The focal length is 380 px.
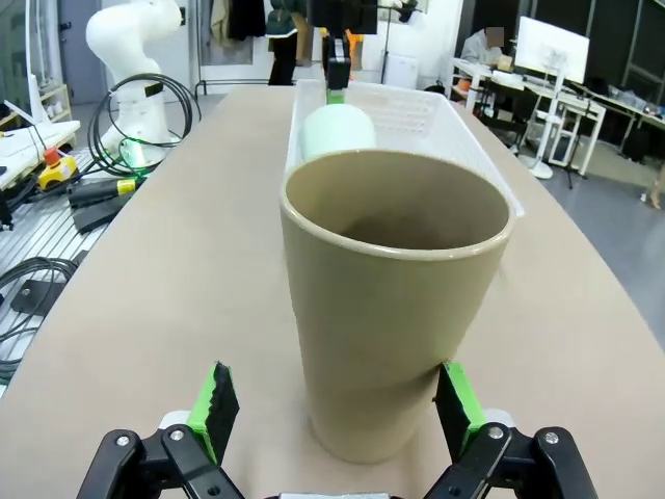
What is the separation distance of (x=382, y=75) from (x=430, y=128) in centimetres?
352.3

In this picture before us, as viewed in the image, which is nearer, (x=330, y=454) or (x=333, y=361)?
(x=333, y=361)

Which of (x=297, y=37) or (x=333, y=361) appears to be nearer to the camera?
(x=333, y=361)

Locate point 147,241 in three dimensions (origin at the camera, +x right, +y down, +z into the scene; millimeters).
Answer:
(-193, -24, 359)

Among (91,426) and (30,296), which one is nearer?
(91,426)

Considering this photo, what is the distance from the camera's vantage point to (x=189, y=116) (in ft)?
2.545

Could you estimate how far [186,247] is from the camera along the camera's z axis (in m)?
0.355

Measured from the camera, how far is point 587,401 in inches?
9.37

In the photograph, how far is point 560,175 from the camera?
2831mm

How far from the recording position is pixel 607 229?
7.237 feet

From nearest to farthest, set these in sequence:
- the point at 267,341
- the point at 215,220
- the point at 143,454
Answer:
the point at 143,454 → the point at 267,341 → the point at 215,220

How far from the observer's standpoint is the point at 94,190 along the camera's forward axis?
0.664 meters

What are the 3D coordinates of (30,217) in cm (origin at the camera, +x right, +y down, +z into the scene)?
(-65.5, -10.1, 62.8)

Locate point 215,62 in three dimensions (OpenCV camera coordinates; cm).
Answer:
(-125.3, -214.7, 350.3)

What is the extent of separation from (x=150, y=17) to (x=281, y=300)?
71.0 cm

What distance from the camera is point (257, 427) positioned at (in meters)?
0.220

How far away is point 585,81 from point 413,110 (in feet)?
14.410

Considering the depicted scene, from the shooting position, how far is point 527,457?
82 mm

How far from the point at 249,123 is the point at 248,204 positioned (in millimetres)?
299

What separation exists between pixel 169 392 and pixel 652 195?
4023mm

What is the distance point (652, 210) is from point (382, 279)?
12.892 ft

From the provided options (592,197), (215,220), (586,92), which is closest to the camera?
(215,220)

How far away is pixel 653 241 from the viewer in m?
2.177
